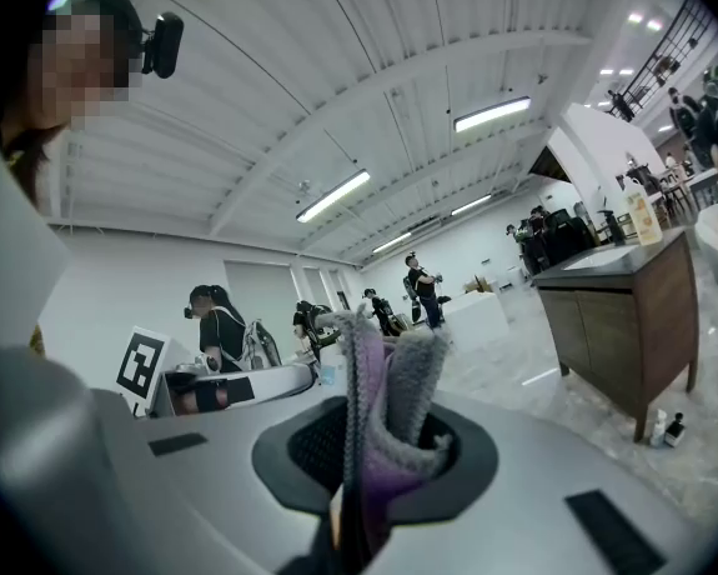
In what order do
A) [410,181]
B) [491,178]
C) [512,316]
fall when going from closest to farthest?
[512,316] < [410,181] < [491,178]

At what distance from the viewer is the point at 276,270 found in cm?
346.7

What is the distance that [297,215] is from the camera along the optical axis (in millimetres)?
2523

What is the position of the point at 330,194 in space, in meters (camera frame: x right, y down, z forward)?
(-0.381, -1.188, 2.284)

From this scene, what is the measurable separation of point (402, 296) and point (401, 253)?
1.205 metres

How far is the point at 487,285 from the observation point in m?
4.426

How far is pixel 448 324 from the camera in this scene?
228.0cm

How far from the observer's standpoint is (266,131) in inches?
57.22

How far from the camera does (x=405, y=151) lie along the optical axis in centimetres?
234.9

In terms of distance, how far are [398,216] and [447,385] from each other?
12.906 ft

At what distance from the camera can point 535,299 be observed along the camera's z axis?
2.509m

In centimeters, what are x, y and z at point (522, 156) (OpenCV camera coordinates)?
(362.4, -302.7, 285.8)

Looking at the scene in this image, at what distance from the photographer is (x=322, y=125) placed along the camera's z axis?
1431 millimetres

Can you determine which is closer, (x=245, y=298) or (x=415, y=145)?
(x=415, y=145)

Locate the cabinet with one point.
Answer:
(624,315)

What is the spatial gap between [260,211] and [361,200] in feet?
5.618

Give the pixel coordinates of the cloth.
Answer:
(388,390)

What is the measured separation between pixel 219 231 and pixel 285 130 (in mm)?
1677

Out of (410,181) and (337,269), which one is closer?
(410,181)
